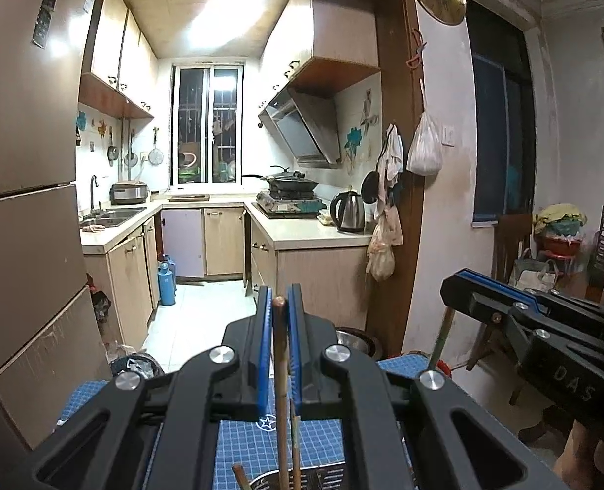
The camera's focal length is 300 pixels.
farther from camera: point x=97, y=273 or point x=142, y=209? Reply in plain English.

Point x=142, y=209 is further away.

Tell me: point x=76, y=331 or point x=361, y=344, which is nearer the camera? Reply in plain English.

Point x=76, y=331 is in front.

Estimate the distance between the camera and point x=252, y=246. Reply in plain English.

2.29 m or so.

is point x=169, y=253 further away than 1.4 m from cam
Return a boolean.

True

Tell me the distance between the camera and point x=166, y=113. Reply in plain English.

It's 2.72 m away.

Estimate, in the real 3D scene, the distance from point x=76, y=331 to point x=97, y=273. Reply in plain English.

Just about 0.58 m.

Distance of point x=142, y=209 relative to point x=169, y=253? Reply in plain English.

Estimated: 0.59 m.

